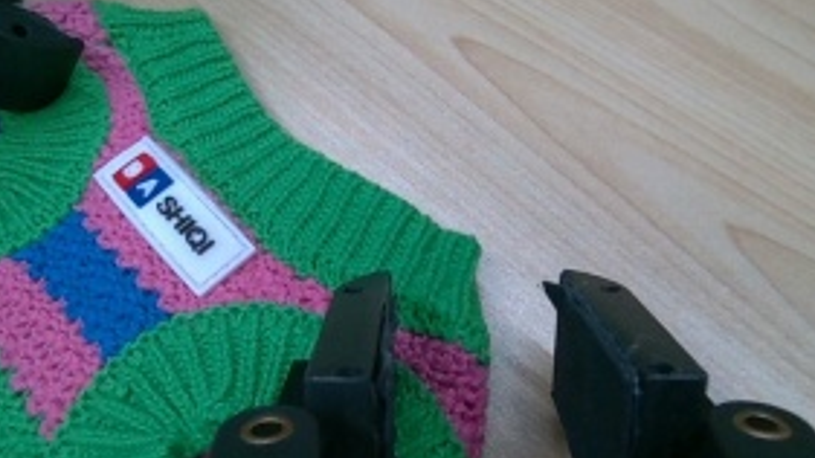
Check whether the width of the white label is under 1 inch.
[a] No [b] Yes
b

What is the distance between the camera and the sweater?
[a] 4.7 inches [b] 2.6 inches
a

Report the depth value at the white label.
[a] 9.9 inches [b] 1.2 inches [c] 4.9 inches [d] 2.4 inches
c

